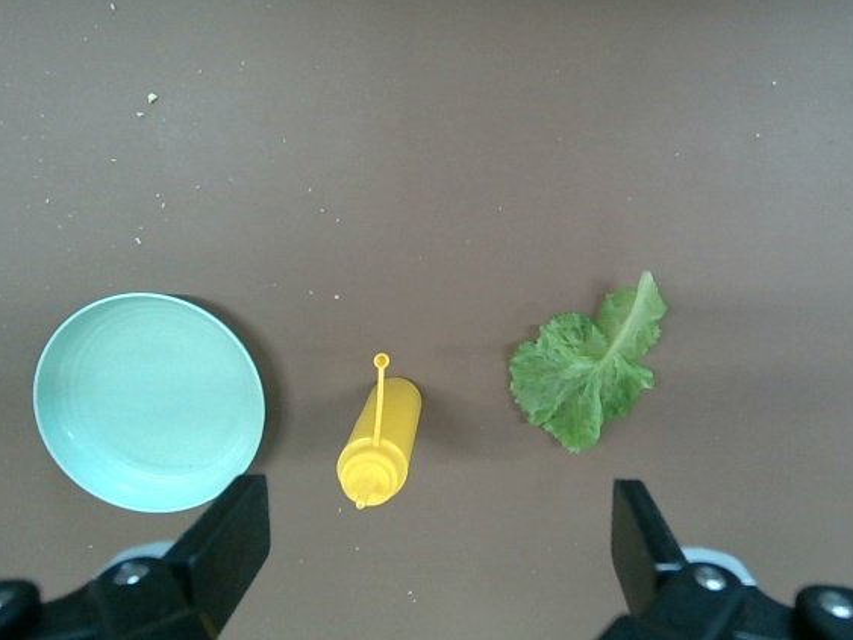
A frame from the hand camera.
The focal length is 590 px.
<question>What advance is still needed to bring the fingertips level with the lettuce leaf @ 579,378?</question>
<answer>35.0 centimeters</answer>
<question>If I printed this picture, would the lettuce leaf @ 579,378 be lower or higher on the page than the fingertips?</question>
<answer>Higher</answer>
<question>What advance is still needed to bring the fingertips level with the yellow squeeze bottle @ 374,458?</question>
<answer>21.4 centimeters</answer>
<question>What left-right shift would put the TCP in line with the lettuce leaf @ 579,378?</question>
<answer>9.9 centimeters right</answer>
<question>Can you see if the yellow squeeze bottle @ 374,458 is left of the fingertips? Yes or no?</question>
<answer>Yes</answer>
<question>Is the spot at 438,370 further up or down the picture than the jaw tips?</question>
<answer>Up</answer>
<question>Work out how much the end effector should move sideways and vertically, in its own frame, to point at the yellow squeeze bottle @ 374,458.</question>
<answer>5.9 centimeters left; 8.4 centimeters down</answer>
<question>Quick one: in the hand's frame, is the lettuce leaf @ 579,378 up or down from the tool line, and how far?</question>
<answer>7.0 centimeters down</answer>
